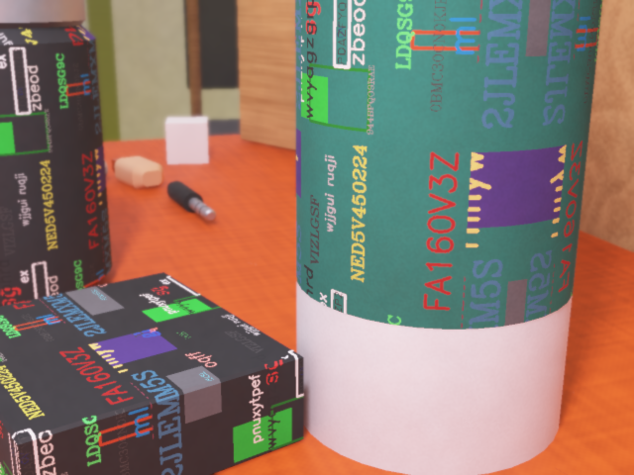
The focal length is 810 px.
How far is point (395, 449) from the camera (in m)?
0.203
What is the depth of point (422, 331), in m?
0.192
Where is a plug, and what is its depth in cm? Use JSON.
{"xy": [189, 200], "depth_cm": 43.9}
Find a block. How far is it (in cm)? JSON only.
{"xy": [187, 140], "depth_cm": 56.6}
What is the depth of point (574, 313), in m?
0.307
